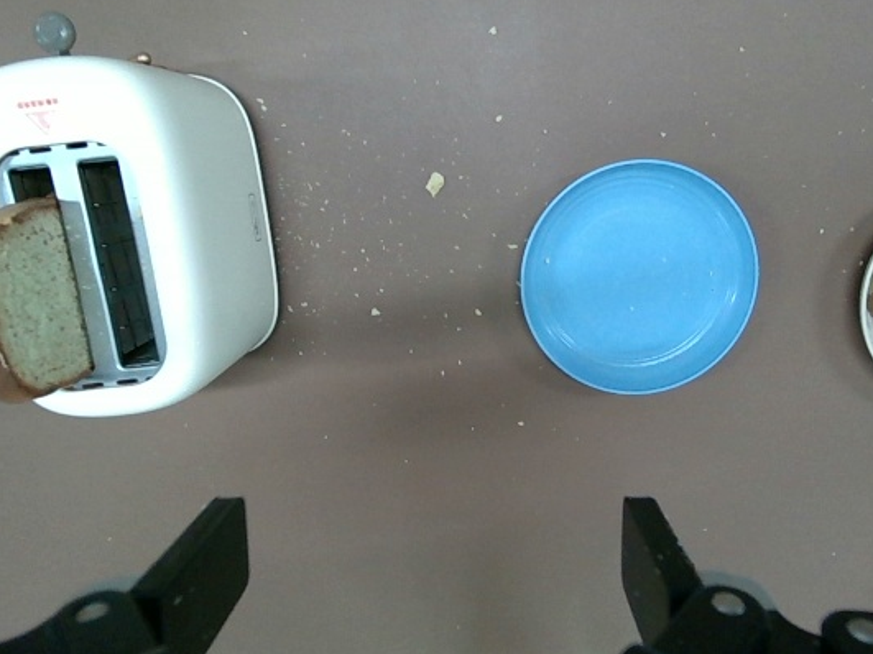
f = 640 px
Moving sideways at a steady speed, the toaster would exit the picture slowest by heading which way, left or right?
Answer:
right
From the viewpoint of someone looking back toward the camera, is the toaster on their left or right?
Answer:
right
